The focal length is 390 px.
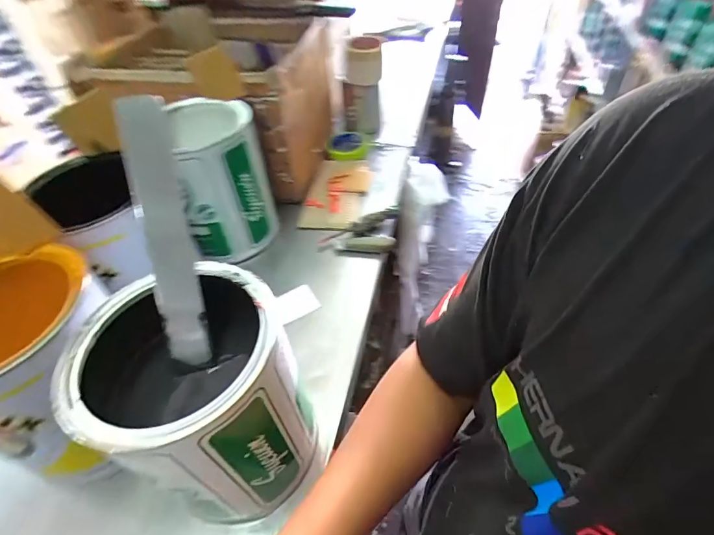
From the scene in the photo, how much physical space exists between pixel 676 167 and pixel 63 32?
8.866ft

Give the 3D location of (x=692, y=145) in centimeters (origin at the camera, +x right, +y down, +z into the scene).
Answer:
(14.7, -5.3, 17.1)

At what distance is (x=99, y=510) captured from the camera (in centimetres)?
39.6

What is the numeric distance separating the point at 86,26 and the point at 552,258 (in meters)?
2.669

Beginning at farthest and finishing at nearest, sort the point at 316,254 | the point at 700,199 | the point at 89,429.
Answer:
the point at 316,254, the point at 89,429, the point at 700,199

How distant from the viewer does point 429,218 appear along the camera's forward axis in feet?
3.117

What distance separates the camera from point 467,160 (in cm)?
235.8

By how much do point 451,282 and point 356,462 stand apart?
5.222ft

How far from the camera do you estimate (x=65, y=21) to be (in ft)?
6.448

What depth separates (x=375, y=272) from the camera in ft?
2.152

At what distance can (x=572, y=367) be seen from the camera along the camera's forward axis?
197 mm

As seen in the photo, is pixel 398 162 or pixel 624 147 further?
pixel 398 162

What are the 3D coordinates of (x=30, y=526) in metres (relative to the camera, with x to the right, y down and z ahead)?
(-0.326, 0.259, 0.392)

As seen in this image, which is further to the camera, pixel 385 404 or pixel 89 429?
pixel 385 404

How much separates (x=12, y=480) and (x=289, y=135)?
55.7 cm

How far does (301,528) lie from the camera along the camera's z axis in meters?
0.286

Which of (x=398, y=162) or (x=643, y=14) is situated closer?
(x=398, y=162)

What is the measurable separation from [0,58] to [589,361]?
8.532 feet

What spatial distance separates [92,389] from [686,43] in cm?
146.9

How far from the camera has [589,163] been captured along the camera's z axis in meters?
0.205

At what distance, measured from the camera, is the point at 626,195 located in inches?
7.36

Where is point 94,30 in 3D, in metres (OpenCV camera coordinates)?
(-1.424, -1.283, 2.127)

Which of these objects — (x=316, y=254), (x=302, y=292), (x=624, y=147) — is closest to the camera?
(x=624, y=147)
